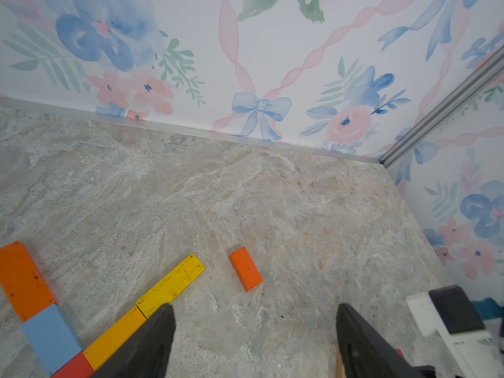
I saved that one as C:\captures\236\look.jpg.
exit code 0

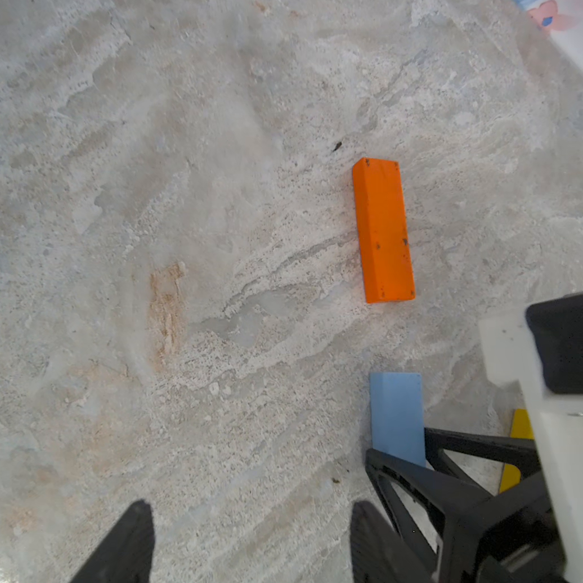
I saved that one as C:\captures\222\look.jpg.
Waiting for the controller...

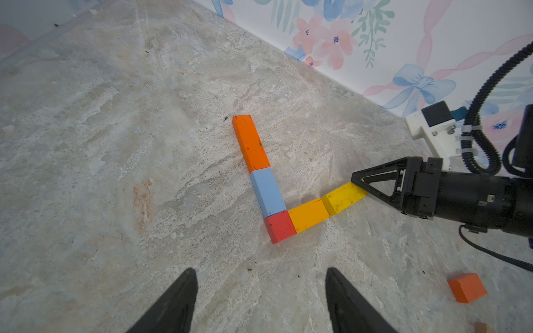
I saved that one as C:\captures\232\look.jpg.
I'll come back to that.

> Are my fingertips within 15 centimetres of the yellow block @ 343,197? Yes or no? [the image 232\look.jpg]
no
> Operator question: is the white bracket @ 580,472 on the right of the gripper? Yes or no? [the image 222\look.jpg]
yes
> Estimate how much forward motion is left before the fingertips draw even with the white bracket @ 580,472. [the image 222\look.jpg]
Something like 2.8 centimetres.
